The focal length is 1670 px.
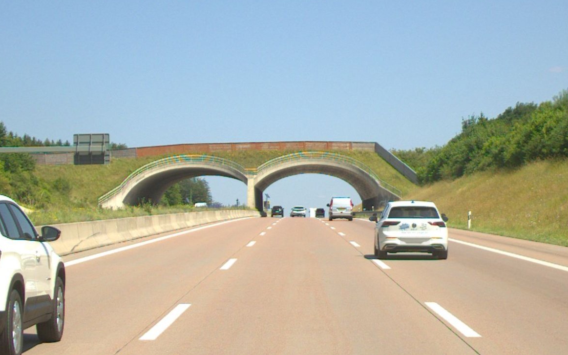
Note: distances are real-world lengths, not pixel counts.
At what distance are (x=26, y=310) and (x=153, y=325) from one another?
5030mm

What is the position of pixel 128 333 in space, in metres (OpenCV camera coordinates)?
(-1.73, 1.72, 18.58)

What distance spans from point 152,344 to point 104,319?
338 centimetres

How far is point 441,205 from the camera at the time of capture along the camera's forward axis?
3968 centimetres

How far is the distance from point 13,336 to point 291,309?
8.64 meters

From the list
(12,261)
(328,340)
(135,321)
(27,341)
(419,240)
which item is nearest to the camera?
(12,261)

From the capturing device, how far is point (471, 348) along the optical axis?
16.8m

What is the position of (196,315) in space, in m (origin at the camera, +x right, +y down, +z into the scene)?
(-1.12, 1.75, 21.34)

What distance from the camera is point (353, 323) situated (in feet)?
64.8

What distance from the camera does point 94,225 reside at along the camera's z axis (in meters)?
49.2

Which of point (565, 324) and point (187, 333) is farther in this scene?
point (565, 324)

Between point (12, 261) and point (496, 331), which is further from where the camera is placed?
point (496, 331)

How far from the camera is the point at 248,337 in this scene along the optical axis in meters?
17.9

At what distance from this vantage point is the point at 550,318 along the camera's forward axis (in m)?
20.8

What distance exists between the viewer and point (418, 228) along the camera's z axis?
3941cm

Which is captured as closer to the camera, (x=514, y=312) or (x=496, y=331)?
(x=496, y=331)

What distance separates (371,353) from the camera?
16209 millimetres

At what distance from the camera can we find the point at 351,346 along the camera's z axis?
55.3 ft

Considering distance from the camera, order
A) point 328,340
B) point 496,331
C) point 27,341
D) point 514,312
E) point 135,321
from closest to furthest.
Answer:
point 27,341, point 328,340, point 496,331, point 135,321, point 514,312

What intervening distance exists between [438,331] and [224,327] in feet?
8.09

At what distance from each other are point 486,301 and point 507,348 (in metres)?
7.57

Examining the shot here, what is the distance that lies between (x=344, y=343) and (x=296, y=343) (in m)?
0.51

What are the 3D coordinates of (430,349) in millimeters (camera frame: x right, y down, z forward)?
(1452, 1704, 16591)
